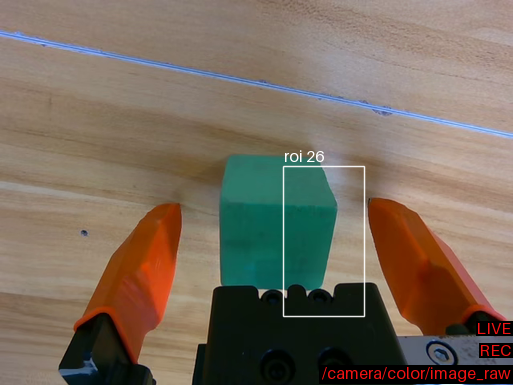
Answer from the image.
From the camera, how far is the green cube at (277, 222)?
Depth: 10.7 cm.
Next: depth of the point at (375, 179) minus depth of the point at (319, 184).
About 2.8 cm.
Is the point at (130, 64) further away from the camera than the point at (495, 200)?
no
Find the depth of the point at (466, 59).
I'd estimate 12.0 cm.
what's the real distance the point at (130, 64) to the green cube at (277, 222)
Estimated: 8.3 cm.
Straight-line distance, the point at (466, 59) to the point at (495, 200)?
Around 7.3 cm, point to point.
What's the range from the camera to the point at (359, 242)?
It's 16.4 cm away.
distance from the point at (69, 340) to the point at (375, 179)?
Straight line: 21.6 cm.
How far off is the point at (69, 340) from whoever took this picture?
Roughly 20.7 cm.
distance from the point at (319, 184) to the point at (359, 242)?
Straight line: 6.3 cm.
